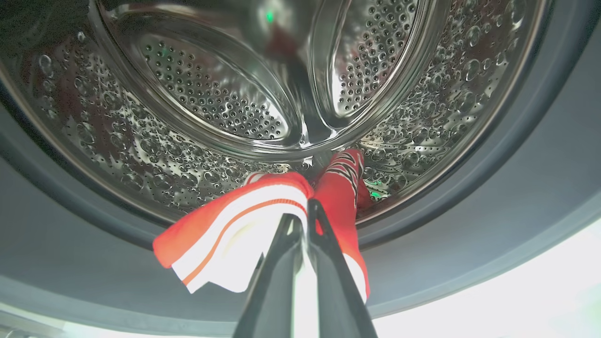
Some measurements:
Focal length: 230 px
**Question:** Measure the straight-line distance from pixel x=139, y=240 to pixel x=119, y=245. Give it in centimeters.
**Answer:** Close to 1.6cm.

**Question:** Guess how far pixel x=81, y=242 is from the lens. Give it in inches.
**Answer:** It's roughly 4.7in from the lens.

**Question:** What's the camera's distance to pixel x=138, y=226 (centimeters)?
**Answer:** The camera is 16.1cm from pixel x=138, y=226.

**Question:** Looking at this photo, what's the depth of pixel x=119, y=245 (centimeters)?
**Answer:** Roughly 13.9cm from the viewpoint.

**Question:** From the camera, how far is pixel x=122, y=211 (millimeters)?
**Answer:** 155mm, roughly.

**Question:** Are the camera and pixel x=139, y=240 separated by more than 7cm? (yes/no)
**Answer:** Yes

